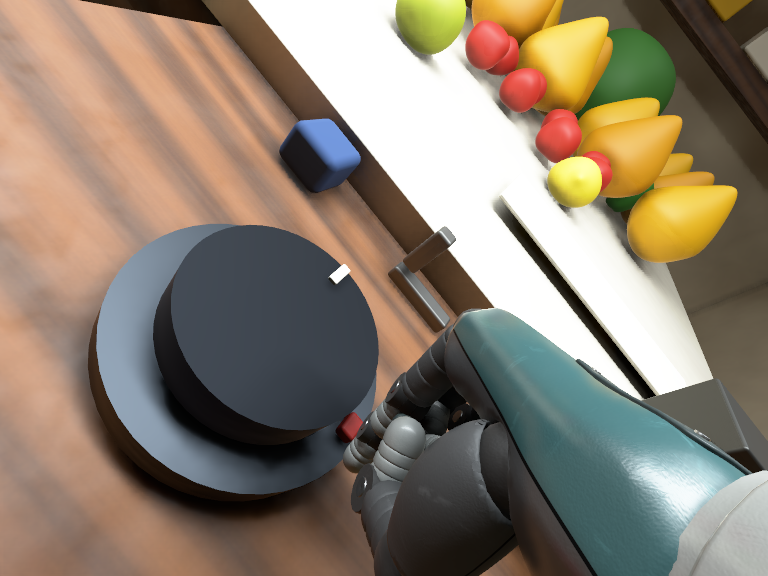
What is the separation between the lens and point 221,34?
36.1cm

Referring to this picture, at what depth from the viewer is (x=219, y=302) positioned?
0.168 m

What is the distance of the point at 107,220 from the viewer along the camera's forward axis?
20.3cm

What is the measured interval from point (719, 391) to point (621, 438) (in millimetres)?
220

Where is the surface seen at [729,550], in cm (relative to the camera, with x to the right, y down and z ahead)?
(4.5, 3.4, 5.0)

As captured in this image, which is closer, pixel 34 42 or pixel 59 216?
pixel 59 216

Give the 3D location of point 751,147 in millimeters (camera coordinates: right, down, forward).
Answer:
(2217, -848, 2311)

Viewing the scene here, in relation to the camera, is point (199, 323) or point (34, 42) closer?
point (199, 323)

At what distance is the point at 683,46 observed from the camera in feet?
7.436

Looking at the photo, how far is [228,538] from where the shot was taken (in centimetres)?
16.7

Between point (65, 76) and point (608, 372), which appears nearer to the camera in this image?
point (65, 76)

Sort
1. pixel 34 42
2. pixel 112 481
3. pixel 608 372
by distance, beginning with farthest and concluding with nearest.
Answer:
pixel 608 372 → pixel 34 42 → pixel 112 481

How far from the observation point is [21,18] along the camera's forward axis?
0.754 feet

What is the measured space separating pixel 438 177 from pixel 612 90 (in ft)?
3.769

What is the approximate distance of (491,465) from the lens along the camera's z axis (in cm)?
8.8

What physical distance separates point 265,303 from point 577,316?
0.444m

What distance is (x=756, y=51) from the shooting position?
177.4 cm

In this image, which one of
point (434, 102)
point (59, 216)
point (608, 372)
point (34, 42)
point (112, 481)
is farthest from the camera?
point (434, 102)

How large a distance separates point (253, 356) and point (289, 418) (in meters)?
0.031

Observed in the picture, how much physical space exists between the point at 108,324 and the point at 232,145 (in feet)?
0.601

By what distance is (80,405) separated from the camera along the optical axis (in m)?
0.157

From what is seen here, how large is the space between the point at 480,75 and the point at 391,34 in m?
0.427

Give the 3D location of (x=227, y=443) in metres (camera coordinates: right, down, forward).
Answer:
(-0.068, 0.068, 0.167)
